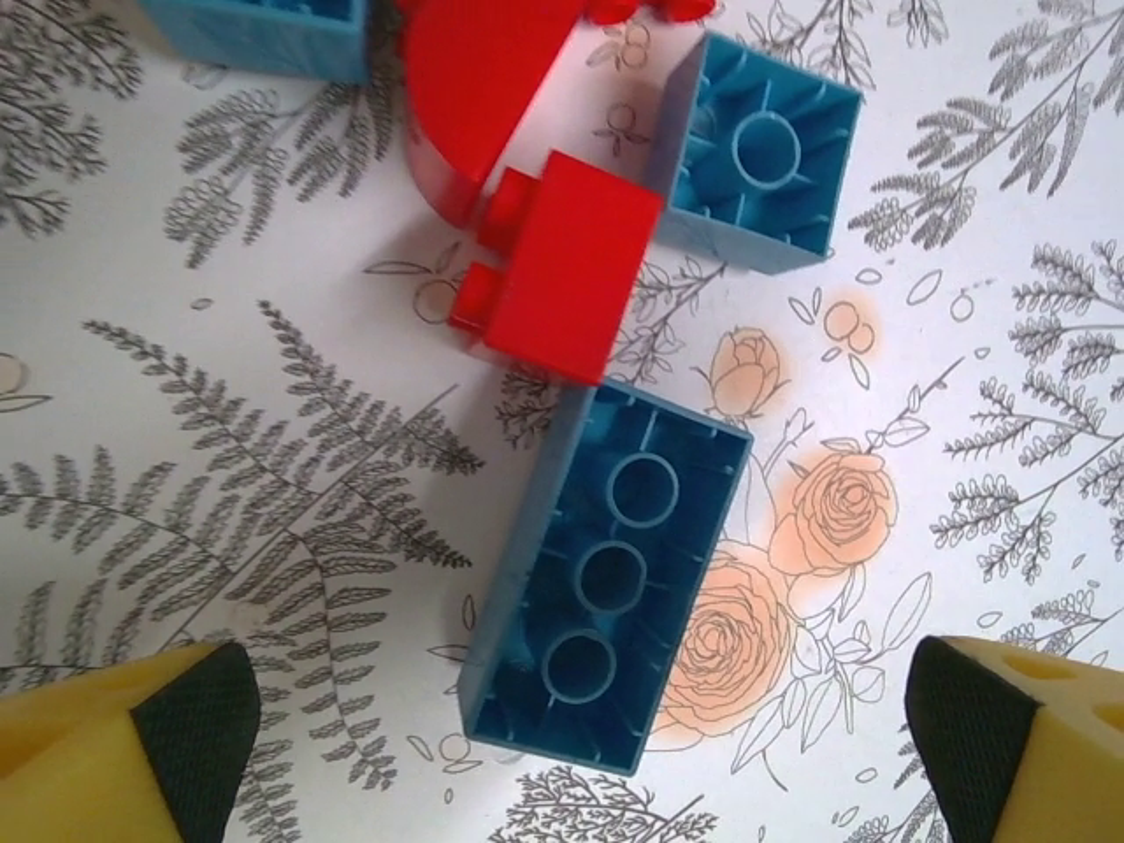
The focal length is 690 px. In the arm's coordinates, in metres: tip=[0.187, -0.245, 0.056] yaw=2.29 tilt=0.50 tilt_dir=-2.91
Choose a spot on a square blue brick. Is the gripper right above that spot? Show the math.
Square blue brick: pixel (313, 39)
Where the gripper would land: (542, 617)
Error right in the image ~ -0.036 m
Error up in the image ~ 0.094 m
Image right, in the arm's axes = (cos(yaw), sin(yaw)) = (cos(2.29), sin(2.29)) = (-0.659, 0.752)
Image up, in the arm's axes = (-sin(yaw), cos(yaw)) = (-0.752, -0.659)
Move = error right * image right + error up * image up = -0.036 * (-0.659, 0.752) + 0.094 * (-0.752, -0.659) = (-0.047, -0.089) m
Goal = tip + move = (0.187, -0.245) + (-0.047, -0.089) = (0.140, -0.334) m
Length of the move = sqrt((-0.047)**2 + (-0.089)**2) = 0.101 m
Lined up (within 0.02 m)? 0.101 >= 0.02, so no
